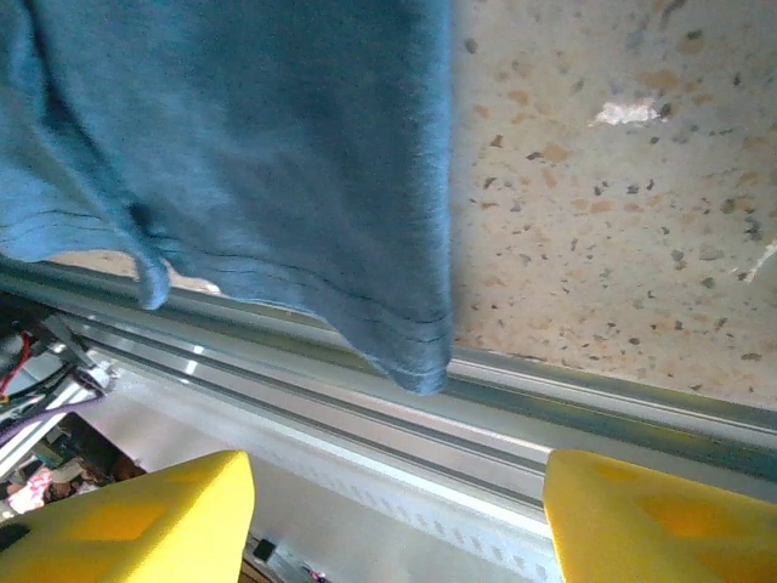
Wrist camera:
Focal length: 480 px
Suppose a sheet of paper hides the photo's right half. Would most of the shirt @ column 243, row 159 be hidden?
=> No.
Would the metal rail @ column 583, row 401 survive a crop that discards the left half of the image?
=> Yes.
